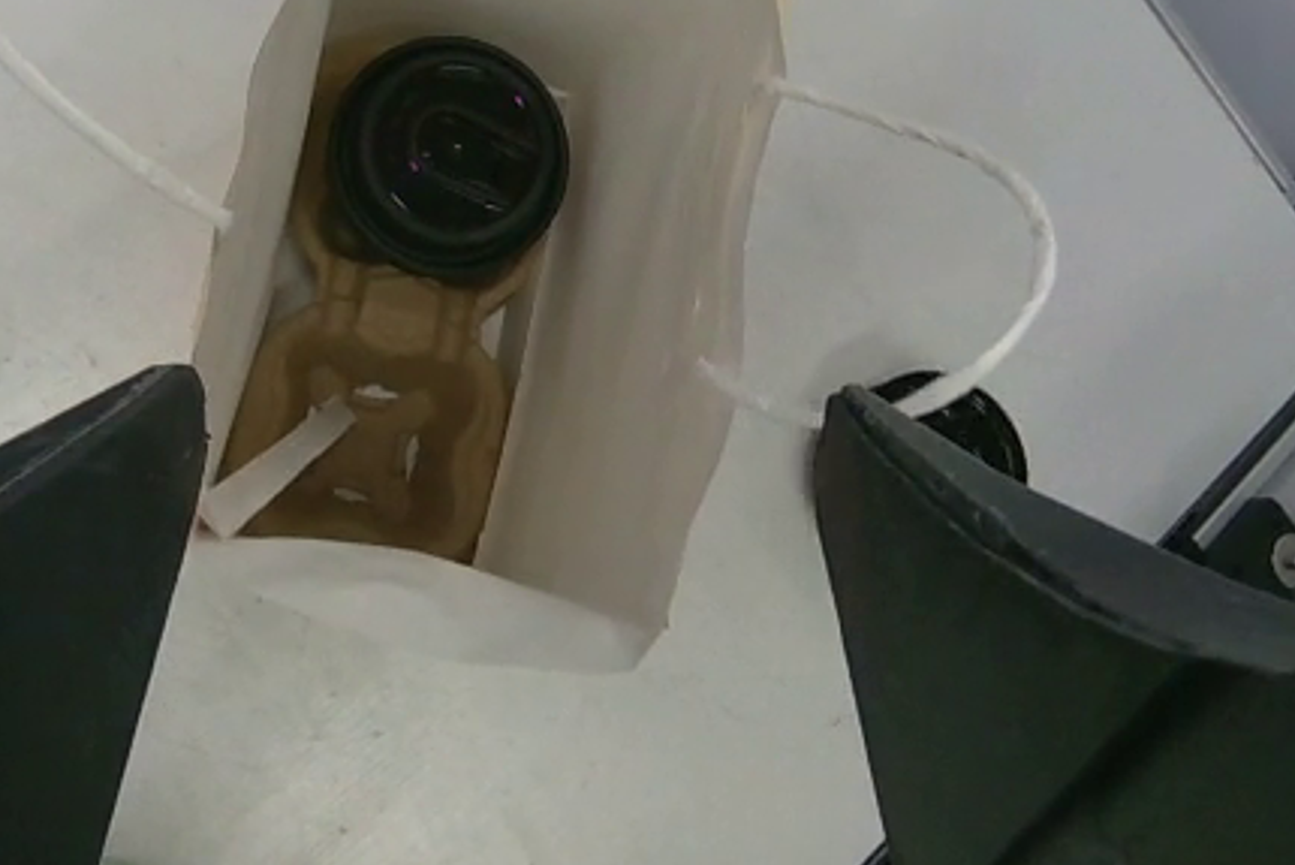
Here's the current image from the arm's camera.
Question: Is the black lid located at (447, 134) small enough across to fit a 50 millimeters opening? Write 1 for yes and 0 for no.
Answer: 0

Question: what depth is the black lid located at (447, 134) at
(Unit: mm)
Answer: 428 millimeters

